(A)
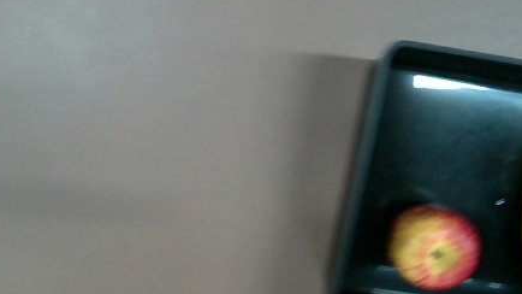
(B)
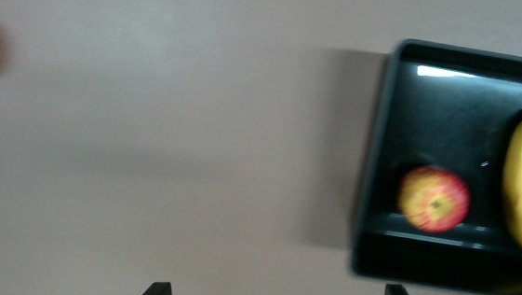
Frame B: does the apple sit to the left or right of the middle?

right

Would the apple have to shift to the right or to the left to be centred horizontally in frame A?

left

